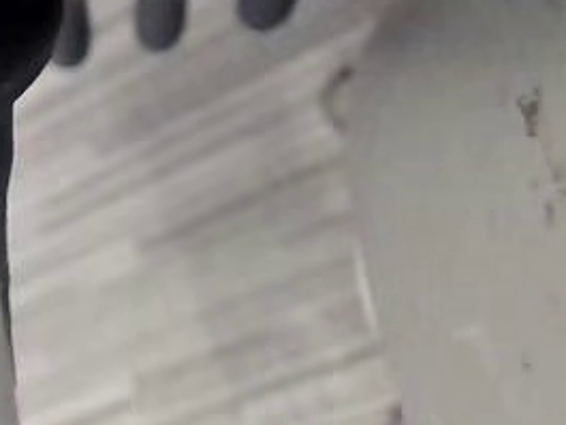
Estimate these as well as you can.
1. What's the depth to the point at [65, 261]? No need to be exact.
55 centimeters.
2. How much distance separates the camera from the point at [169, 107]? No need to be exact.
54 centimeters.
3. Give me the depth of the point at [231, 327]. No need to be exact.
55 centimeters.
4. Can you tell how far the point at [65, 259] is from the camera? No need to be exact.
55 centimeters.
5. Find the depth of the point at [127, 297]. No need to be exact.
55 centimeters.
